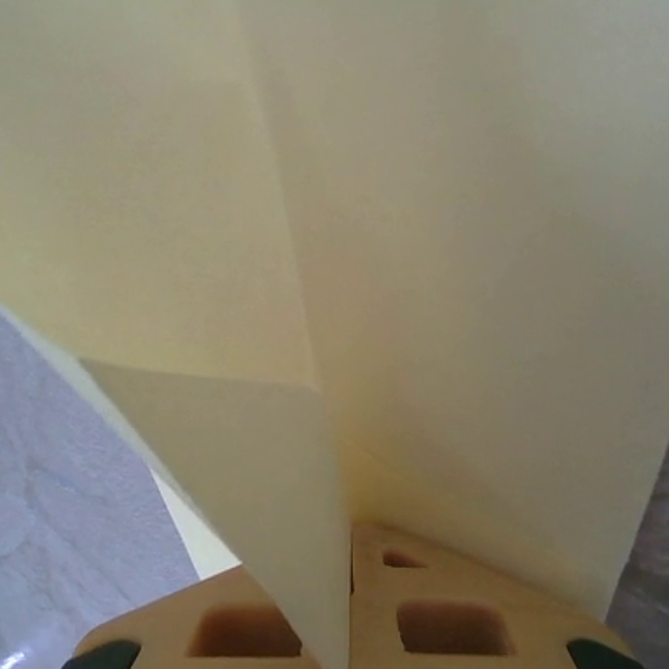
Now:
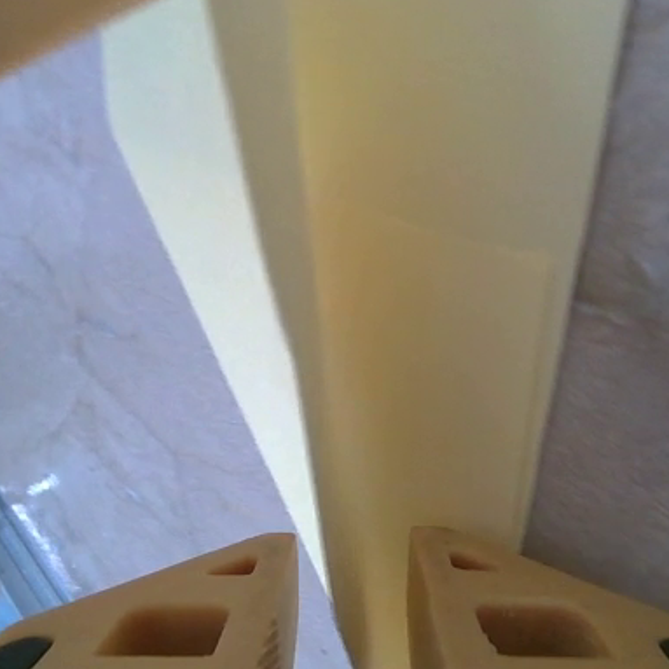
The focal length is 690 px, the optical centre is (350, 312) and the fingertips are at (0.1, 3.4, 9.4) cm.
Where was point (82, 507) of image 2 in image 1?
[25, 638]
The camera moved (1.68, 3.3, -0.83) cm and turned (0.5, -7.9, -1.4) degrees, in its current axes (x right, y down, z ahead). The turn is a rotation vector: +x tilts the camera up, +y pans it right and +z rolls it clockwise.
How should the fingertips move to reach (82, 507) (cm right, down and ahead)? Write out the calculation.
In image 1: (25, 638)
Lens distortion: small
With the camera's turn undone = (25, 638) rotated by (-0.5, 7.9, 1.4) degrees = (126, 621)
Parallax in y = 621 - 507 = 114 px
Pixels from centre = 621 - 312 = 309 px
Depth = (focal length * move down - pixels from centre * move ahead) / parallax = (690 * 3.3 - 309 * (-0.83)) / 114 = (2277 - (-256.47)) / 114 = 2533.47 / 114 = 22.2 cm
Right of the camera = (x - centre x) * depth / focal length = (82 - 350) * 22.2 / 690 = -8.6 cm
Down from the camera = (y - centre y) * depth / focal length = (507 - 312) * 22.2 / 690 = 6.3 cm
From the fingertips = (right, down, depth) - fingertips = (-8.6, 6.3, 22.2) - (0.1, 3.4, 9.4) = (-8.7, 2.9, 12.8) cm
Between the fingers? no
